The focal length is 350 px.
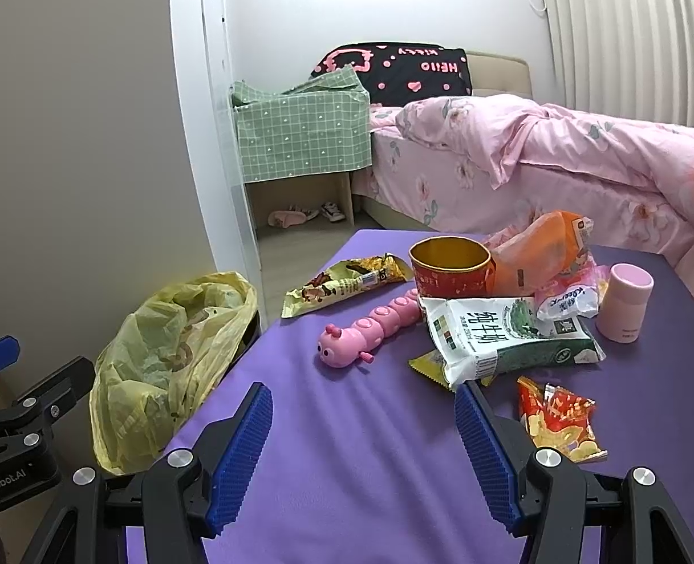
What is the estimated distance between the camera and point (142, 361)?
15.92 inches

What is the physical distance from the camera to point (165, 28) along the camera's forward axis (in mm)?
312

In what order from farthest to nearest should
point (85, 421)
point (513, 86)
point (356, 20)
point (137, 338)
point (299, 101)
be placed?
point (513, 86), point (356, 20), point (299, 101), point (85, 421), point (137, 338)

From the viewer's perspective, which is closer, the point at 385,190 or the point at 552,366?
the point at 552,366

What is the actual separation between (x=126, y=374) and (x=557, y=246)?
0.47 m

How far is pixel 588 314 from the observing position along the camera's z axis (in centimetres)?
22.6

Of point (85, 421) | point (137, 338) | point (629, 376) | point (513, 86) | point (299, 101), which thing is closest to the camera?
point (629, 376)

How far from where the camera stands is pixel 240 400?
29.1 centimetres

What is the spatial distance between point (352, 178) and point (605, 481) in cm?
210.1

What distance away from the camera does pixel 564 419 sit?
19.9cm

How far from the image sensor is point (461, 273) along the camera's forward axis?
0.910 feet

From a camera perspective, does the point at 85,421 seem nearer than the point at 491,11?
Yes

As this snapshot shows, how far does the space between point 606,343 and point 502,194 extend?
65.0 centimetres

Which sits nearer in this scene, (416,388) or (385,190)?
(416,388)

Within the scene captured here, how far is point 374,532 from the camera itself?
173 mm

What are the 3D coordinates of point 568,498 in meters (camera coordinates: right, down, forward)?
(0.046, 0.045, 0.053)

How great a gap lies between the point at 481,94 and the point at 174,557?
260.1 cm

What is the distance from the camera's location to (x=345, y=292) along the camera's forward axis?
1.300 ft

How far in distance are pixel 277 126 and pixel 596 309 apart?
1.77 m

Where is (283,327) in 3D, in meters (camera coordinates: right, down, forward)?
(-0.069, 0.049, 0.380)

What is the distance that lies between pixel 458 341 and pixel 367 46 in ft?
7.36

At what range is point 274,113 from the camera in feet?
5.43

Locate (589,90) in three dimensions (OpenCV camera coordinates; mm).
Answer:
(1830, -1510, 1944)
